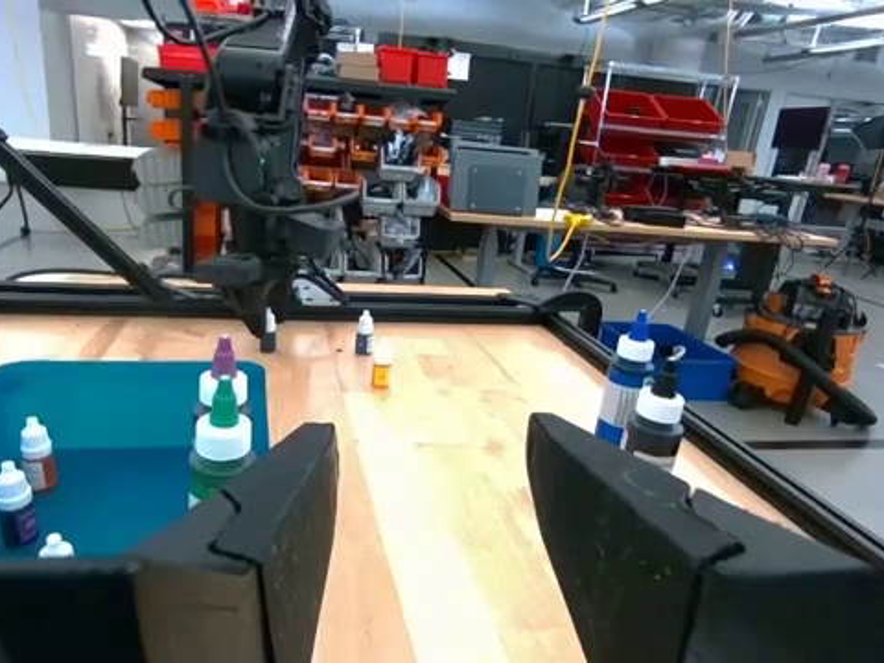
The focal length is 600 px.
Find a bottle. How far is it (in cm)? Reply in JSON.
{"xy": [15, 496], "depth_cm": 32.9}
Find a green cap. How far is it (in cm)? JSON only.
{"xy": [223, 406], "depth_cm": 29.6}
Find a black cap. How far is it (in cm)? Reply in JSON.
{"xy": [665, 378], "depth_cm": 38.3}
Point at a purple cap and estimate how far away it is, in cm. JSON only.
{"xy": [223, 352], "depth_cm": 34.7}
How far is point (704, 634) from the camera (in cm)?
5.8
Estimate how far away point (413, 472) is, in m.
0.452
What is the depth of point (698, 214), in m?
2.787
